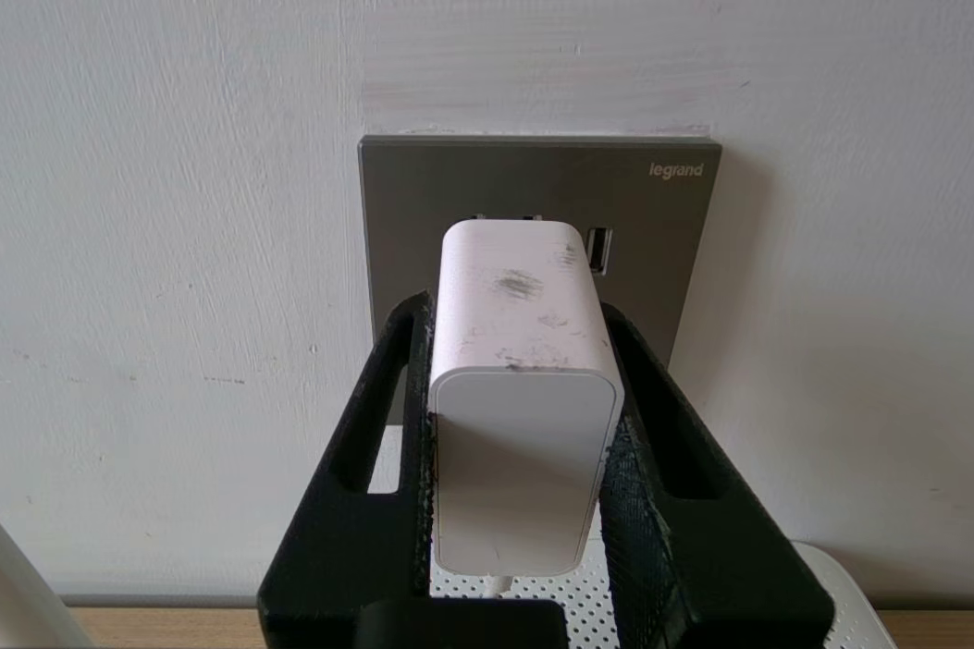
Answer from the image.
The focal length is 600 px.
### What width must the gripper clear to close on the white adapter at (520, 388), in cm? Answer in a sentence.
The white adapter at (520, 388) is approximately 2.9 cm in width.

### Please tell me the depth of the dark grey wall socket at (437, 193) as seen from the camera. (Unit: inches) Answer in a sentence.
The estimated depth of the dark grey wall socket at (437, 193) from the camera is 5.7 in.

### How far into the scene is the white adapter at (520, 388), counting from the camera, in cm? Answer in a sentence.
The white adapter at (520, 388) appears at a camera distance of 8.7 cm.

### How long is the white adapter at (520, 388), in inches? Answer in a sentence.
In real life, the white adapter at (520, 388) is about 2.7 in long.

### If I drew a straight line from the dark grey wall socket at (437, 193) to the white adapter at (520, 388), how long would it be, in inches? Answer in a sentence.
The dark grey wall socket at (437, 193) and the white adapter at (520, 388) are 2.9 in apart.

